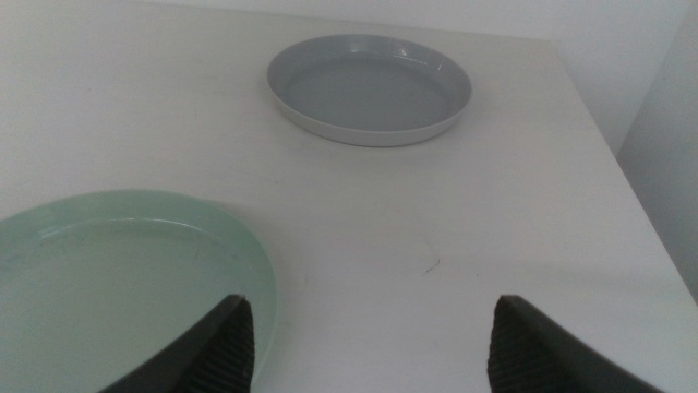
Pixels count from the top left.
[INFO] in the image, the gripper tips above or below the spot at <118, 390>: above
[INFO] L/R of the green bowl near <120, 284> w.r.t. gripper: left
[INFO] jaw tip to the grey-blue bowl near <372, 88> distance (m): 0.39
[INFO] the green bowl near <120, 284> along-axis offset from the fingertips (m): 0.14
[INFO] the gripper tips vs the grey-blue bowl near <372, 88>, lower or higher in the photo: lower
